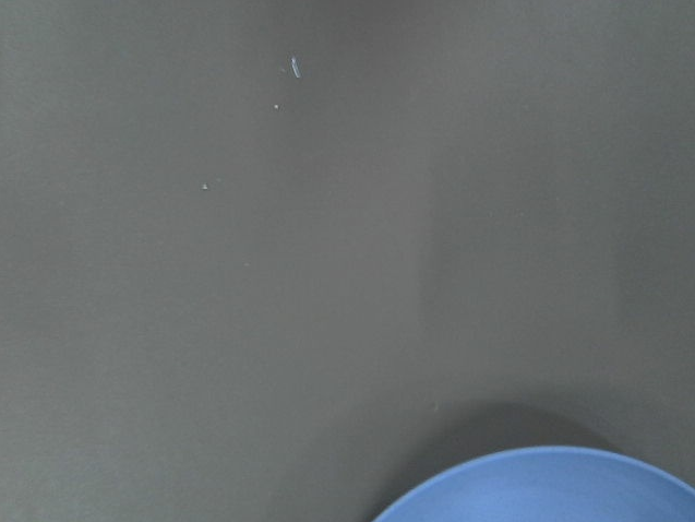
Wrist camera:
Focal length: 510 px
[request] What's the camera's distance to point column 646, row 63? Use inches. Roughly is fine.
[reply] 10 in.
[request] Estimate the camera's range to point column 138, row 198. Use inches. Roughly is fine.
[reply] 10 in.
[request] Let me know the depth of point column 72, row 39. Use inches. Roughly is fine.
[reply] 10 in.
[request] What's the distance from my viewpoint to point column 107, row 273? Use inches. Roughly is fine.
[reply] 10 in.
[request] Estimate depth: point column 373, row 417. Use inches. Roughly is fine.
[reply] 10 in.
[request] Let me know whether point column 577, row 265 is farther from the camera than 20 in. Yes or no?
[reply] No.
[request] Could you check if point column 55, row 166 is closer to the camera than 20 in? Yes or no?
[reply] Yes.
[request] What is the direct line distance between point column 577, row 265 and point column 107, row 273? Use inches. Roughly is fine.
[reply] 9 in.
